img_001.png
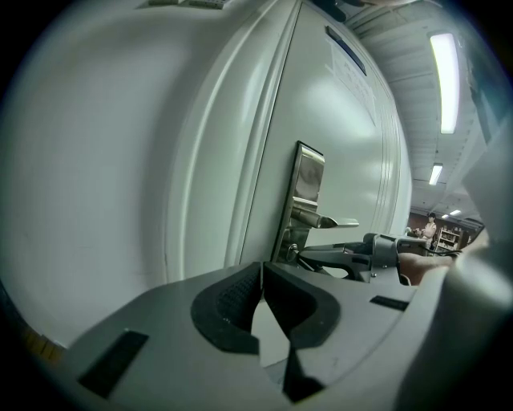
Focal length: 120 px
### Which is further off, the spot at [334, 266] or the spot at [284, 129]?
the spot at [284, 129]

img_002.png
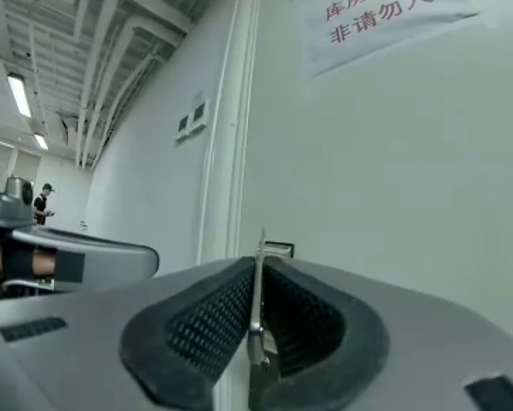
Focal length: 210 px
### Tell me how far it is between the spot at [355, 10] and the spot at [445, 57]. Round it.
20 centimetres

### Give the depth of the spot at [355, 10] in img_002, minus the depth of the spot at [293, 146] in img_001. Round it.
6 centimetres

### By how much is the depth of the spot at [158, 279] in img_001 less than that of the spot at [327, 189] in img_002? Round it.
16 centimetres

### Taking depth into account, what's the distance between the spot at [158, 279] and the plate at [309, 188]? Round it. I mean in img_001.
28 centimetres

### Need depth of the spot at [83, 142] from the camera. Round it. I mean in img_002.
303 centimetres

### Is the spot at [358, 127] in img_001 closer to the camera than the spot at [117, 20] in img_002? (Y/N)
Y

